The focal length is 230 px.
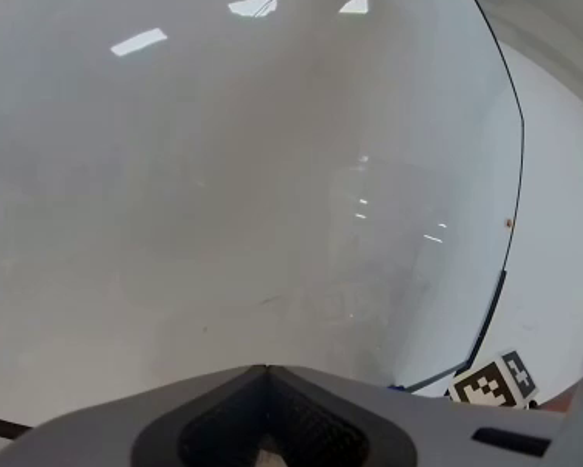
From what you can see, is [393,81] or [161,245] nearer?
[161,245]

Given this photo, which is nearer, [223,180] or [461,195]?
[223,180]

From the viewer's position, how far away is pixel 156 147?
0.110m

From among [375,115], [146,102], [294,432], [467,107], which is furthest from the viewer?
[467,107]

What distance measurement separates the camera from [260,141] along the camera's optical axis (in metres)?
0.140

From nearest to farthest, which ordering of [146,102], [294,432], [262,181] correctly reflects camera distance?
[294,432], [146,102], [262,181]

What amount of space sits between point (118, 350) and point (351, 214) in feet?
0.639

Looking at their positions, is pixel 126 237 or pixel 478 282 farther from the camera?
pixel 478 282

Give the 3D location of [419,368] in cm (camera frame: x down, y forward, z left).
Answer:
(24.4, 36.3, -24.0)

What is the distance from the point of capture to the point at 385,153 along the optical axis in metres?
0.202

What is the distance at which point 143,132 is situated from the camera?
0.105m

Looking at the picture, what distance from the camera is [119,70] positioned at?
91mm

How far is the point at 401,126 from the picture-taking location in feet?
0.688

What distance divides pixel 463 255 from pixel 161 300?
44.1 cm

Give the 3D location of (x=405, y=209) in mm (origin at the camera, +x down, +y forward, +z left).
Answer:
(-26, 233, -119)

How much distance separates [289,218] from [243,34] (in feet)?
0.410

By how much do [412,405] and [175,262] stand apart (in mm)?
131

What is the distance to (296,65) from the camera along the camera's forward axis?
14.4 centimetres

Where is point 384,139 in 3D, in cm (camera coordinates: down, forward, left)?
(-8.5, 19.9, -8.4)

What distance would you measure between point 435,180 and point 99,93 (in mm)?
319

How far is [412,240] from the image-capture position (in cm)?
24.9

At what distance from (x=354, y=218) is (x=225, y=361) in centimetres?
15.2

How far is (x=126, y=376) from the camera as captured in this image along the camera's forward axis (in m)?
0.113
